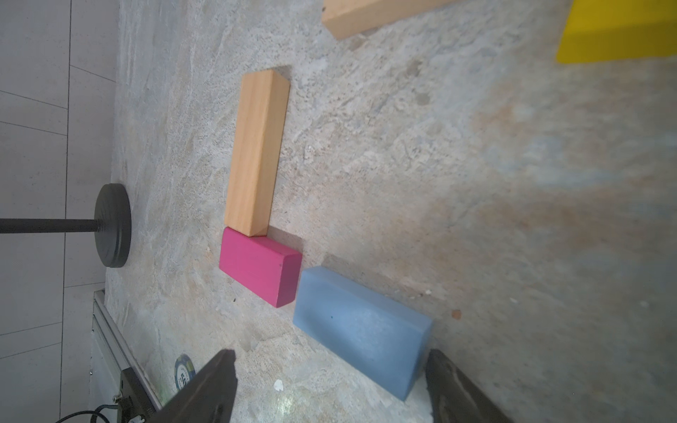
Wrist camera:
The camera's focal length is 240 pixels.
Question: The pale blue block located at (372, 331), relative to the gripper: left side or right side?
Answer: Right.

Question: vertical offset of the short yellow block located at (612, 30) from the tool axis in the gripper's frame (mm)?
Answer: 101 millimeters up.

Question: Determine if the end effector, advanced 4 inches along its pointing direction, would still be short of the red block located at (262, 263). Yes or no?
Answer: No.

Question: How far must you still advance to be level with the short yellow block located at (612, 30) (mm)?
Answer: ~10 millimeters.

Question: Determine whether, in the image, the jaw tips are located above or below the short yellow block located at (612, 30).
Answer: Below.

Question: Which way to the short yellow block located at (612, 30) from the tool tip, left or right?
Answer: Right.

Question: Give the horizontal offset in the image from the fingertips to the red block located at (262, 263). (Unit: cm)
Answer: 4 centimeters to the left.

